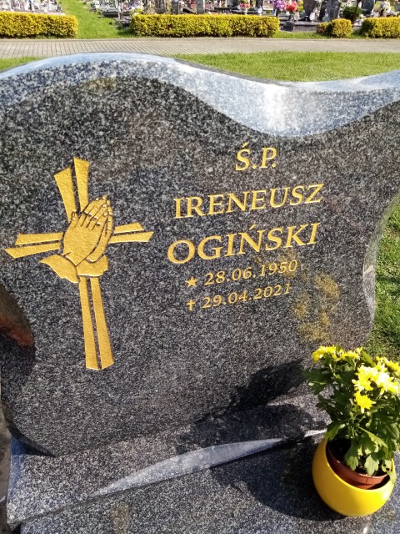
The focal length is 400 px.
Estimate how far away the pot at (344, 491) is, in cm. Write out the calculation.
Edges: (312, 457), (385, 503)
Real span ~ 18.6 cm
Span in the image = sqrt((385 - 312)**2 + (503 - 457)**2) = 86 px
Depth = focal length * real span / span in the image = 400 * 18.6 / 86 = 86.5 cm
